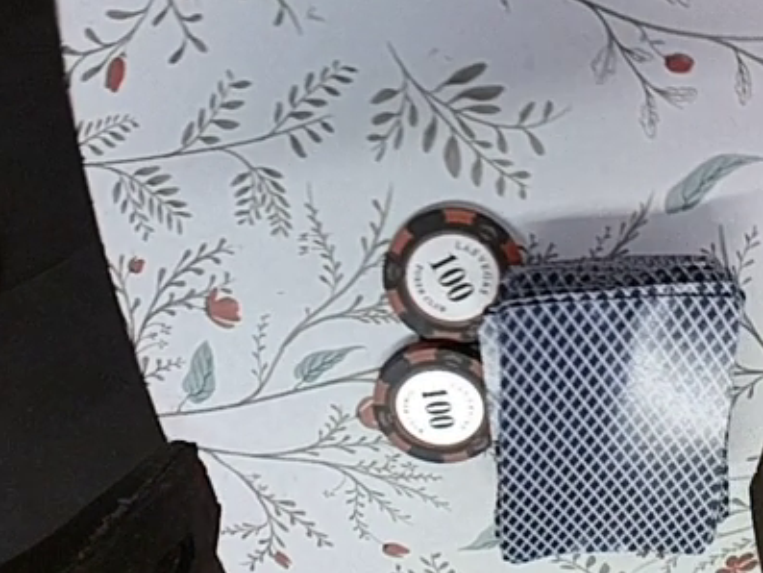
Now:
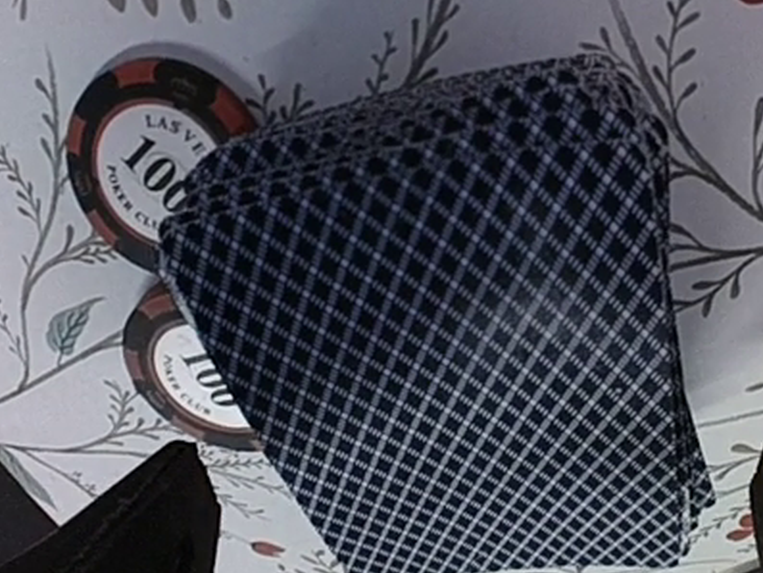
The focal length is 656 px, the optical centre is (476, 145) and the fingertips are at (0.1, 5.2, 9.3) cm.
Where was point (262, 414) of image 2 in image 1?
[502, 431]
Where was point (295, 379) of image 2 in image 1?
[528, 412]
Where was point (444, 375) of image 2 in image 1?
[603, 419]
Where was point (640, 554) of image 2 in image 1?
[683, 542]
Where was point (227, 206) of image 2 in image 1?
[539, 302]
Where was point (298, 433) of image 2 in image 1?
[516, 445]
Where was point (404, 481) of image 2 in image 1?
[563, 479]
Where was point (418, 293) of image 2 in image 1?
[606, 371]
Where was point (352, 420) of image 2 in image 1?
[547, 441]
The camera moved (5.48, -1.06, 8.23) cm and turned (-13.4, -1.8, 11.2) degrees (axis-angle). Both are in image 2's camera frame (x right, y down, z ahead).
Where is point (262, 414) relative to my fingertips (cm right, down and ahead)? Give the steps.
Match in image 1: (502, 431)
Lens distortion: too large to triangulate
Estimated depth ≈ 8.7 cm
Right of the camera ≈ -3.1 cm
Down from the camera ≈ 3.9 cm
From the fingertips = (right, down, depth) - fingertips = (-3.1, 3.9, 8.7) - (0.1, 5.2, 9.3) = (-3.2, -1.3, -0.6) cm
Between the fingers? maybe
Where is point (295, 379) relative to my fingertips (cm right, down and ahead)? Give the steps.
Match in image 1: (528, 412)
Lens distortion: too large to triangulate
Estimated depth ≈ 8.5 cm
Right of the camera ≈ -2.5 cm
Down from the camera ≈ 3.2 cm
From the fingertips = (right, down, depth) - fingertips = (-2.5, 3.2, 8.5) - (0.1, 5.2, 9.3) = (-2.6, -2.0, -0.8) cm
Between the fingers? no
